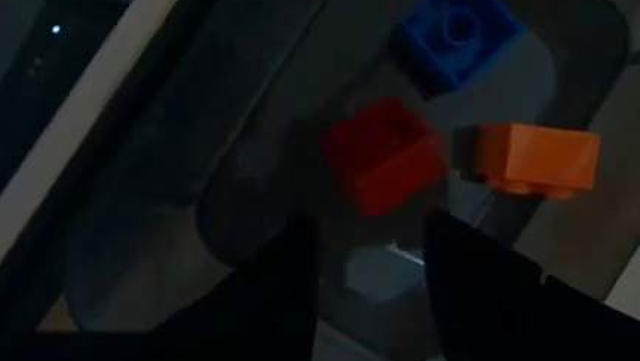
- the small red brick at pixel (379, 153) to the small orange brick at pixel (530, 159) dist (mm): 51
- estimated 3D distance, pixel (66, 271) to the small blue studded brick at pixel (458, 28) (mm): 177
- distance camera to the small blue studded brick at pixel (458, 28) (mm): 164
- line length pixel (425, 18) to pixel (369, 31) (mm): 31
